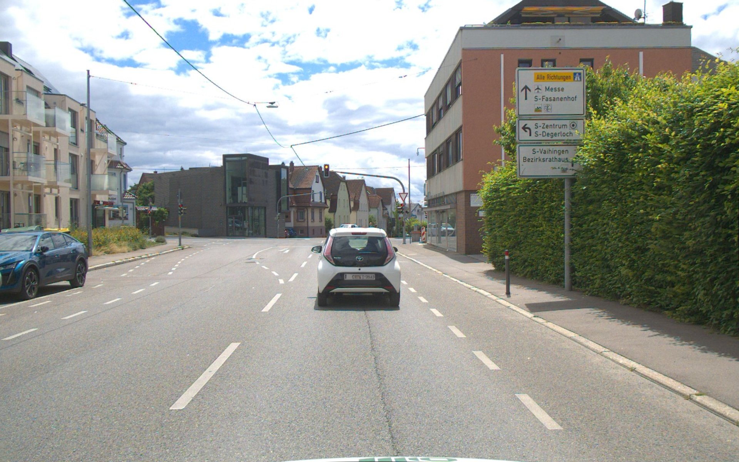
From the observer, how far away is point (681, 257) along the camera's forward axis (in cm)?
886

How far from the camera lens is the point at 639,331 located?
857 cm

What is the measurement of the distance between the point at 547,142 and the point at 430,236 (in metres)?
32.7

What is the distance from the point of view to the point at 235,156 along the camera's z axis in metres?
76.4

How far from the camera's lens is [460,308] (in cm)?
1155

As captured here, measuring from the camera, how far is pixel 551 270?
49.9ft

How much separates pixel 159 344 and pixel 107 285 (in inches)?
411

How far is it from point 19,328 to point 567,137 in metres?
10.9

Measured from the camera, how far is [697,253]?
28.7 ft

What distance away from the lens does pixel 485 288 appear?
1492 cm

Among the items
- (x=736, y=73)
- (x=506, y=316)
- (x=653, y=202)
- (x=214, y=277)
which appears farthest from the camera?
(x=214, y=277)

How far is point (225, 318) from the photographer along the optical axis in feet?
33.8

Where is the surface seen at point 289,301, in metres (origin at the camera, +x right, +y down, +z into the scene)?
(-1.78, 1.45, 12.79)

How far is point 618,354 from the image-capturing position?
740cm

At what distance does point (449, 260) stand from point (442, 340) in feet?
60.9

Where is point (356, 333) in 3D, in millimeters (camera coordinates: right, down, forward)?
(-268, 1443, 8826)

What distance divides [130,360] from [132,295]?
310 inches

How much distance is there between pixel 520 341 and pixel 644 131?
155 inches

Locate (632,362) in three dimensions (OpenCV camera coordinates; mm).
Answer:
(2890, 1444, 6972)

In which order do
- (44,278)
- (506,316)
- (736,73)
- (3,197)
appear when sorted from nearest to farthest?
(736,73), (506,316), (44,278), (3,197)

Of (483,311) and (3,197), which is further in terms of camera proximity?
(3,197)

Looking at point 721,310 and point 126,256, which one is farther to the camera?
point 126,256

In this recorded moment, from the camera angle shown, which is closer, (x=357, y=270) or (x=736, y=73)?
(x=736, y=73)
